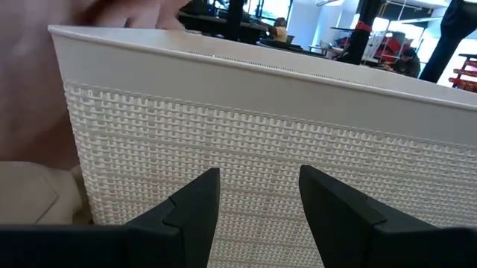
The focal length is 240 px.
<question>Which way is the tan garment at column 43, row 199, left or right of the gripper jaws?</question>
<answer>left</answer>
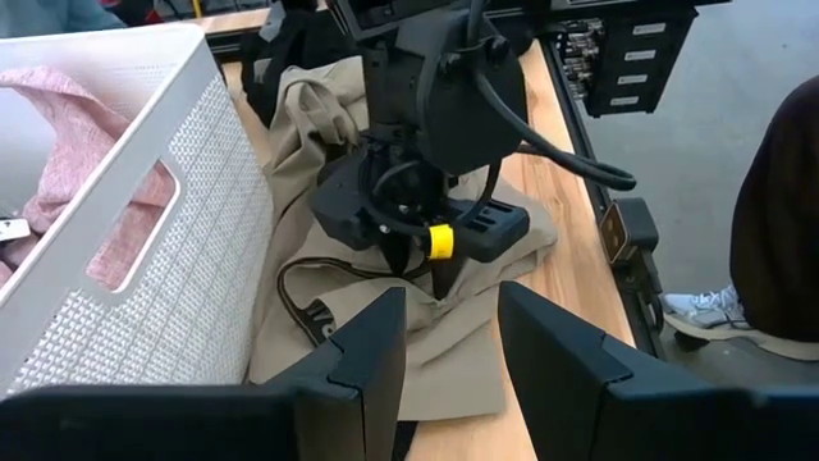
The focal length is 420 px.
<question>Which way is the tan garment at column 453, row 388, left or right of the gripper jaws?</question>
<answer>right</answer>
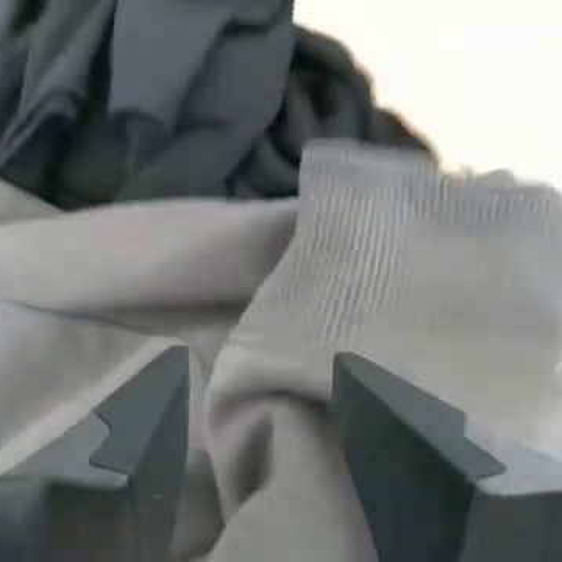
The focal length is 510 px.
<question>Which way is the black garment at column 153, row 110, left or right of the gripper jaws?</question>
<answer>left</answer>
